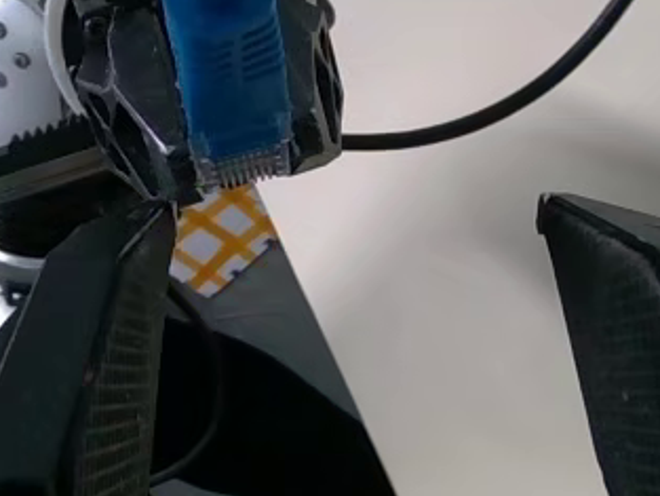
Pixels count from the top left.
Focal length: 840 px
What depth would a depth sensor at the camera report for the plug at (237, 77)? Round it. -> 3 in
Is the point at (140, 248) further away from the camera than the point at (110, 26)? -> No
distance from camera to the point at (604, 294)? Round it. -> 3 in
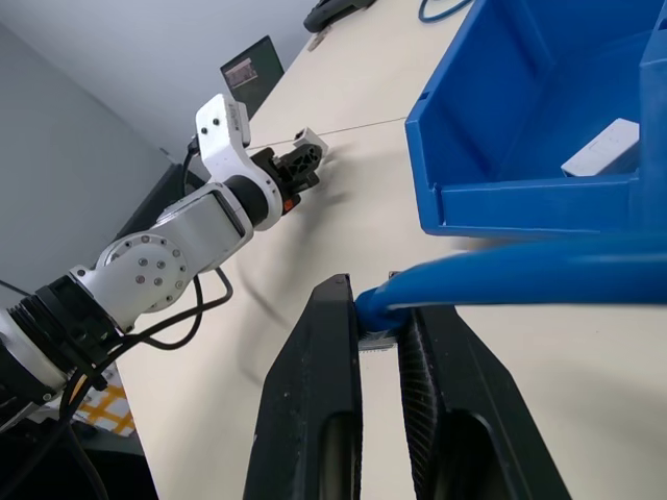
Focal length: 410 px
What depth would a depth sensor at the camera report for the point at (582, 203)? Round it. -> 7 in
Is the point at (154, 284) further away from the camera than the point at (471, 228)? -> Yes
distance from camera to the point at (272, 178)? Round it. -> 15 in
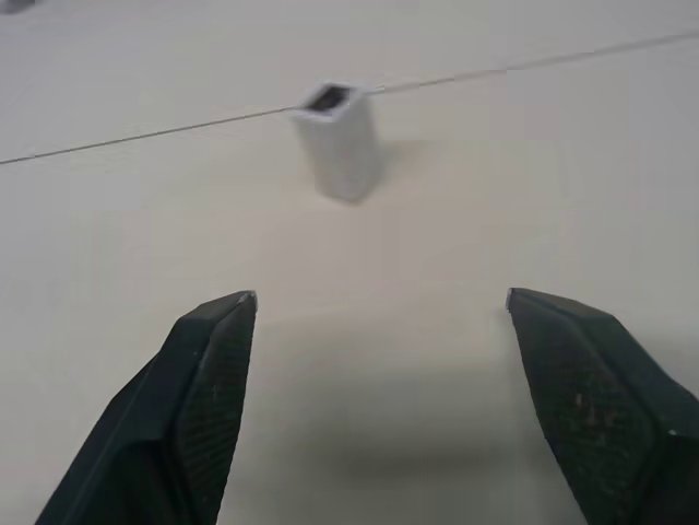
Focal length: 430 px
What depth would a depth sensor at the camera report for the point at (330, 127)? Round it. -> 5 in
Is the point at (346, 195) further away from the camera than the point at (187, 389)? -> Yes
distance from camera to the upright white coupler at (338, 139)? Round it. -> 5 in
